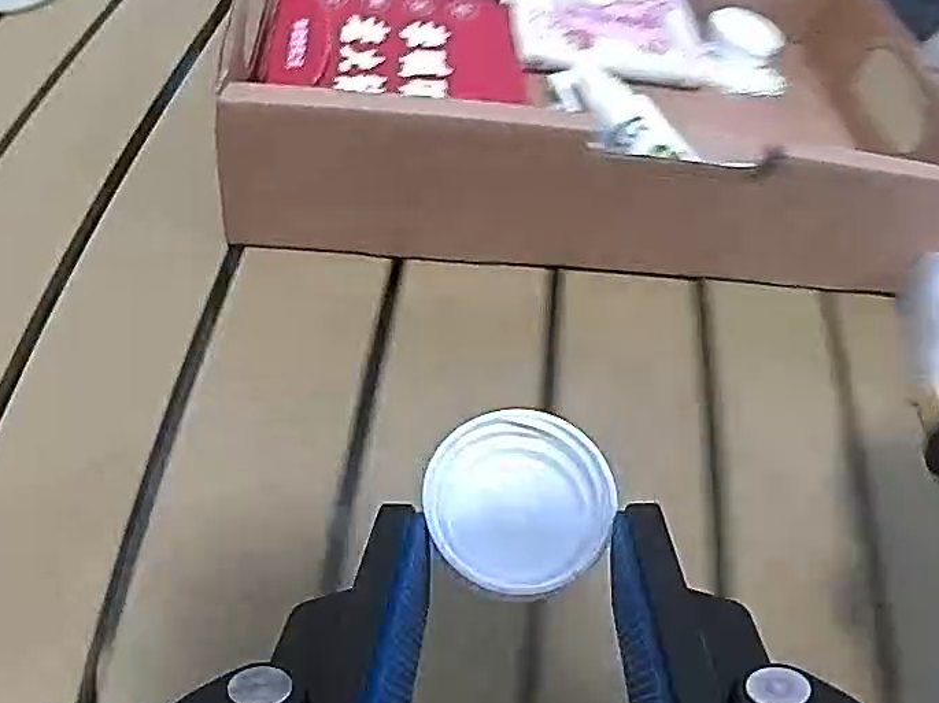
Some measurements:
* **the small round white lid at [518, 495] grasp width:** 3cm
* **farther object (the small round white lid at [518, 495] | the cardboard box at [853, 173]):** The cardboard box
